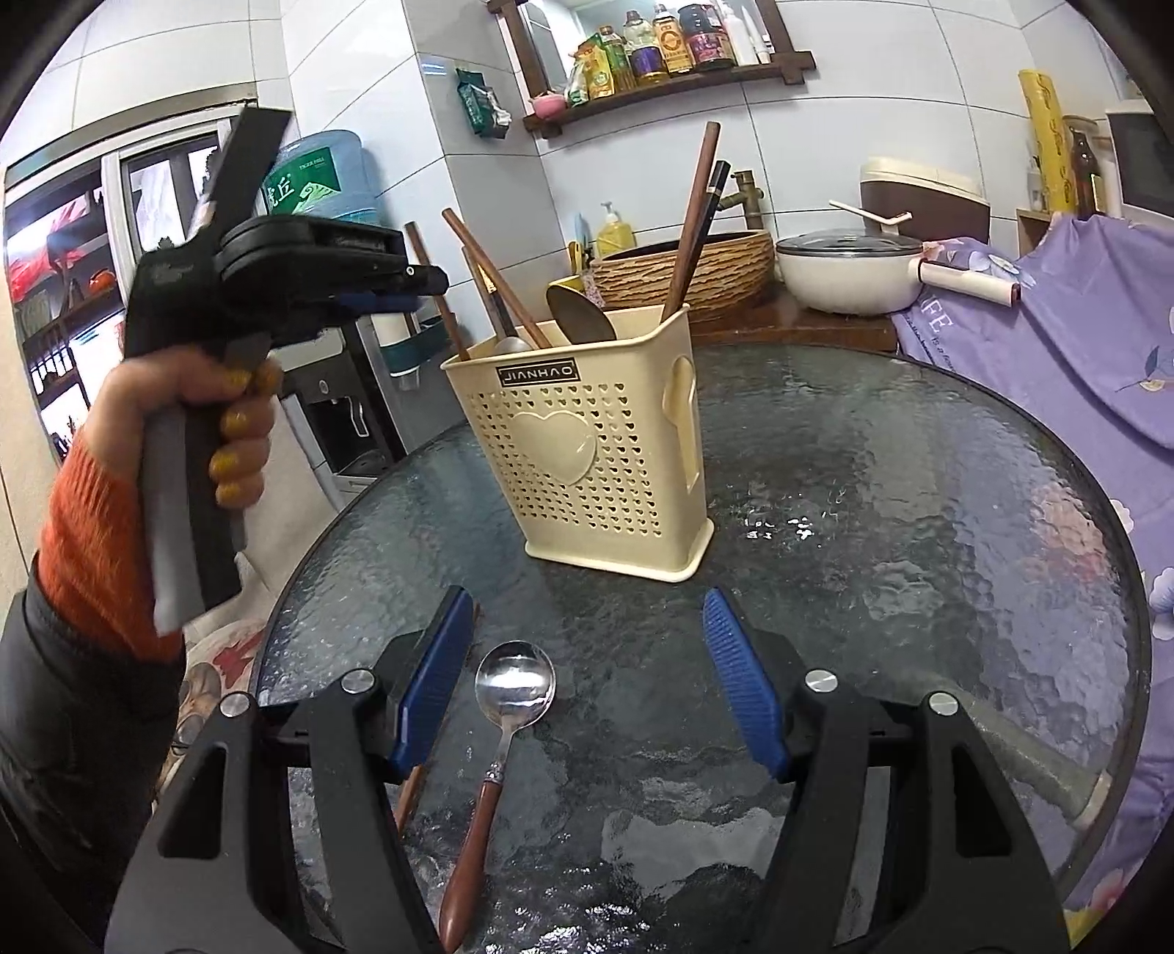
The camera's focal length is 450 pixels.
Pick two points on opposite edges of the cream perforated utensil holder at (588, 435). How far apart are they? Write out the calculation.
Physical span ≈ 13.6 cm
Edge pixels: (490, 464), (700, 439)
Span in the image = √((700 - 490)² + (464 - 439)²) = 211 px
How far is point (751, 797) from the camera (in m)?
0.149
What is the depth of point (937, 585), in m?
0.204
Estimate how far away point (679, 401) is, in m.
0.237
